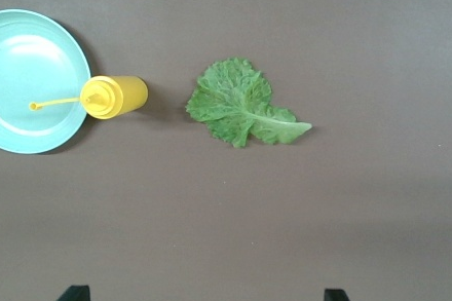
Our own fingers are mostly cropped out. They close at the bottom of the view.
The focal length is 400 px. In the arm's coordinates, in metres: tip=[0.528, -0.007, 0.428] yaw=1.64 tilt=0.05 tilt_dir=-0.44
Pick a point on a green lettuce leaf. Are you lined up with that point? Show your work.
Green lettuce leaf: at (230, 99)
Spot straight below the gripper: (233, 147)
Error right in the picture ≈ -0.002 m
Error up in the picture ≈ 0.072 m
Picture right, in the arm's axes = (cos(yaw), sin(yaw)) = (cos(1.64), sin(1.64)) = (-0.069, 0.998)
Picture up, in the arm's axes = (-sin(yaw), cos(yaw)) = (-0.998, -0.069)
Move = error right × picture right + error up × picture up = -0.002 × (-0.069, 0.998) + 0.072 × (-0.998, -0.069) = (-0.072, -0.007) m
Target = tip + move = (0.528, -0.007) + (-0.072, -0.007) = (0.456, -0.014) m
Distance to move = √((-0.072)² + (-0.007)²) = 0.072 m
Lined up (within 0.02 m)? 0.072 ≥ 0.02, so no
